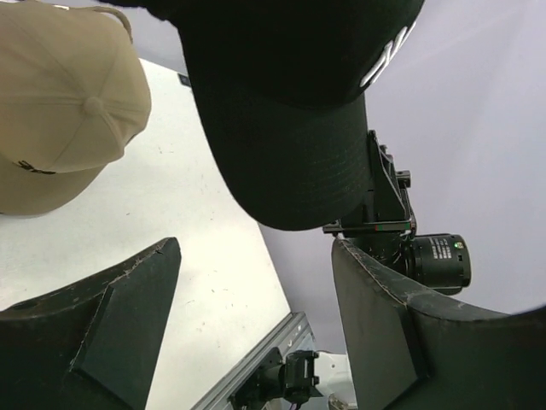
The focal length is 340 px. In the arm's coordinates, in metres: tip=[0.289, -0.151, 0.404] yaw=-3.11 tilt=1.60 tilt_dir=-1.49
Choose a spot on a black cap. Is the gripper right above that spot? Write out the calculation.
Black cap: pixel (281, 70)
Going straight down, the gripper lands: left of the image
Gap right in the image ≈ -0.035 m (as if seen from straight overhead; perspective puts the point's pixel right of the landing spot)
Gap up in the image ≈ 0.062 m
Image right, in the arm's axes = (cos(yaw), sin(yaw)) = (cos(-3.11), sin(-3.11)) = (-1.000, -0.032)
Image up, in the arm's axes = (-sin(yaw), cos(yaw)) = (0.032, -1.000)
Move = gap right · image right + gap up · image up = -0.035 · (-1.000, -0.032) + 0.062 · (0.032, -1.000) = (0.037, -0.061) m
Target = tip + move = (0.289, -0.151) + (0.037, -0.061) = (0.326, -0.212) m
Length of the move = √(0.037² + (-0.061)²) = 0.071 m
Lined up (within 0.02 m)? 0.071 ≥ 0.02, so no
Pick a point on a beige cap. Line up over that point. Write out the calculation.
Beige cap: pixel (74, 90)
Going straight down, the gripper lands: left of the image
Gap right in the image ≈ -0.076 m (as if seen from straight overhead; perspective puts the point's pixel right of the landing spot)
Gap up in the image ≈ 0.189 m
Image right, in the arm's axes = (cos(yaw), sin(yaw)) = (cos(-3.11), sin(-3.11)) = (-1.000, -0.032)
Image up, in the arm's axes = (-sin(yaw), cos(yaw)) = (0.032, -1.000)
Move = gap right · image right + gap up · image up = -0.076 · (-1.000, -0.032) + 0.189 · (0.032, -1.000) = (0.082, -0.187) m
Target = tip + move = (0.289, -0.151) + (0.082, -0.187) = (0.371, -0.338) m
Length of the move = √(0.082² + (-0.187)²) = 0.204 m
Lined up to begin with (within 0.02 m)? 0.204 ≥ 0.02, so no
